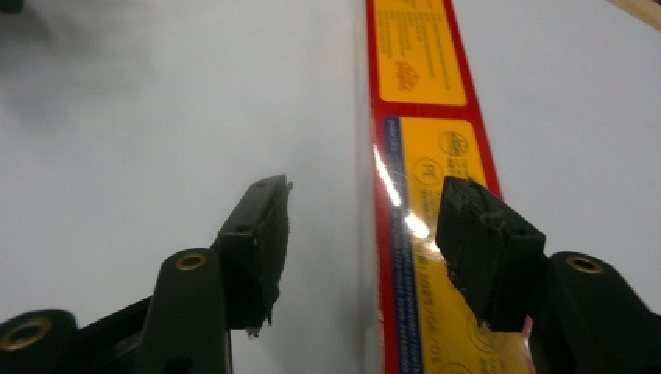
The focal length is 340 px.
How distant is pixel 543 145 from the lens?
0.227 m

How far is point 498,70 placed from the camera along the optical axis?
261mm

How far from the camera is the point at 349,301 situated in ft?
0.539

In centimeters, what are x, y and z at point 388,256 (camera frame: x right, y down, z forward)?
(2.7, 3.2, 15.8)

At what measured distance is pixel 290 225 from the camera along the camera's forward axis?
0.593ft

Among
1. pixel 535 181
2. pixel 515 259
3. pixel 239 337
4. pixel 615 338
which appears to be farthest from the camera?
pixel 535 181

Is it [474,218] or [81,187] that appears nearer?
[474,218]

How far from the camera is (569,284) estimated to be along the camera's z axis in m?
0.062

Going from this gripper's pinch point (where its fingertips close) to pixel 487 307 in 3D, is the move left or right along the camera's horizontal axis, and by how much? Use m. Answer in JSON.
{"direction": "right", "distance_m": 0.027}

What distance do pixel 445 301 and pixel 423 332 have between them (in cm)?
1.6

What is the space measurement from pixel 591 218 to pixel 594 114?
0.307 ft

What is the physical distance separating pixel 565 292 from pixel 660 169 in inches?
9.69

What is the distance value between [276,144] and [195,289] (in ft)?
0.496

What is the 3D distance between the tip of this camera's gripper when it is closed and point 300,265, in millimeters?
71

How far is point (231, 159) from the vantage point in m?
0.197

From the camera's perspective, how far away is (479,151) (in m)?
0.191

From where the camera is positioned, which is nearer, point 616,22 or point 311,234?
point 311,234

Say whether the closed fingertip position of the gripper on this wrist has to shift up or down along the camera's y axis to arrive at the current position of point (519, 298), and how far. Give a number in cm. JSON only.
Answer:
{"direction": "down", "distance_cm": 1.8}

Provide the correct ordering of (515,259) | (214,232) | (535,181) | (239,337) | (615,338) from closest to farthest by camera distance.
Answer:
(615,338), (515,259), (239,337), (214,232), (535,181)

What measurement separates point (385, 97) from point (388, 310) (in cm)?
12.4

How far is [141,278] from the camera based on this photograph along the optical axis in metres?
0.160

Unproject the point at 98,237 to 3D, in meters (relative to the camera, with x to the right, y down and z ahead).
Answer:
(-0.115, 0.025, 0.167)

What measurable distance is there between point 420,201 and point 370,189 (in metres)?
0.033

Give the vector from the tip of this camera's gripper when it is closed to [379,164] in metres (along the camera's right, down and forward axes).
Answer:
(0.018, -0.018, 0.070)

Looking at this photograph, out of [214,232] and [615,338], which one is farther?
[214,232]

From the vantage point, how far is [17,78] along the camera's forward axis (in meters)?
0.210

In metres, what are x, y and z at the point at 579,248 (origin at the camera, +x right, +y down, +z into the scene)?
(0.142, 0.035, 0.191)
